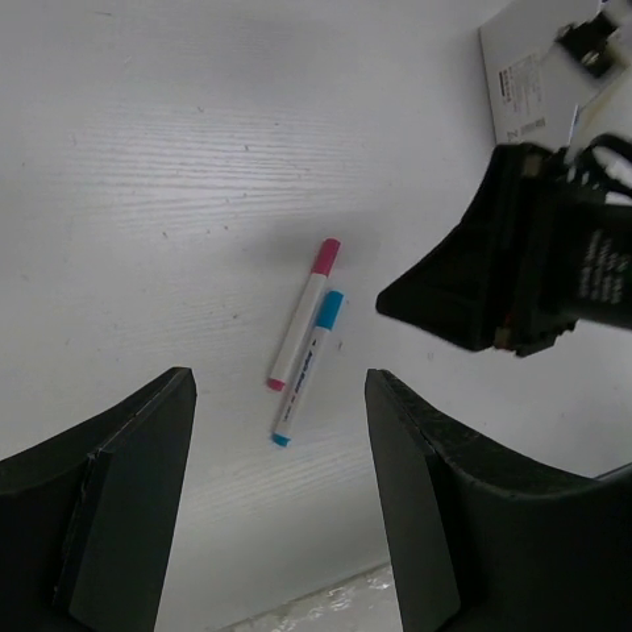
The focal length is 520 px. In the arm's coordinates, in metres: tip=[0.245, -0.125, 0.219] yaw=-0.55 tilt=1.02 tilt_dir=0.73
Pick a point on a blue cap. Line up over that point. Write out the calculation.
Blue cap: pixel (331, 306)
Spot straight below the gripper: (154, 367)
Gap right in the picture ≈ 0.132 m
Gap up in the picture ≈ 0.046 m
Picture right, in the arm's axes = (cos(yaw), sin(yaw)) = (cos(-0.55), sin(-0.55)) = (0.853, -0.523)
Picture up, in the arm's axes = (-sin(yaw), cos(yaw)) = (0.523, 0.853)
Move = gap right × picture right + gap up × picture up = 0.132 × (0.853, -0.523) + 0.046 × (0.523, 0.853) = (0.137, -0.030) m
New position = tip + move = (0.245, -0.125) + (0.137, -0.030) = (0.382, -0.155) m
Distance to move = √(0.137² + (-0.030)²) = 0.140 m
Lined up before the move (within 0.02 m)? 0.140 ≥ 0.02, so no
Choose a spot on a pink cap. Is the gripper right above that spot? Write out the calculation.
Pink cap: pixel (328, 253)
Spot straight below the gripper: (154, 367)
Gap right in the picture ≈ 0.129 m
Gap up in the picture ≈ 0.086 m
Picture right, in the arm's axes = (cos(yaw), sin(yaw)) = (cos(-0.55), sin(-0.55)) = (0.853, -0.523)
Picture up, in the arm's axes = (-sin(yaw), cos(yaw)) = (0.523, 0.853)
Move = gap right × picture right + gap up × picture up = 0.129 × (0.853, -0.523) + 0.086 × (0.523, 0.853) = (0.155, 0.006) m
New position = tip + move = (0.245, -0.125) + (0.155, 0.006) = (0.400, -0.119) m
Distance to move = √(0.155² + 0.006²) = 0.155 m
Lined up (within 0.02 m)? 0.155 ≥ 0.02, so no
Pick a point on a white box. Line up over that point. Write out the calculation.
White box: pixel (536, 92)
Spot straight below the gripper: (154, 367)
Gap right in the picture ≈ 0.300 m
Gap up in the picture ≈ 0.227 m
Picture right, in the arm's axes = (cos(yaw), sin(yaw)) = (cos(-0.55), sin(-0.55)) = (0.853, -0.523)
Picture up, in the arm's axes = (-sin(yaw), cos(yaw)) = (0.523, 0.853)
Move = gap right × picture right + gap up × picture up = 0.300 × (0.853, -0.523) + 0.227 × (0.523, 0.853) = (0.375, 0.037) m
New position = tip + move = (0.245, -0.125) + (0.375, 0.037) = (0.620, -0.088) m
Distance to move = √(0.375² + 0.037²) = 0.377 m
Lined up before the move (within 0.02 m)? 0.377 ≥ 0.02, so no
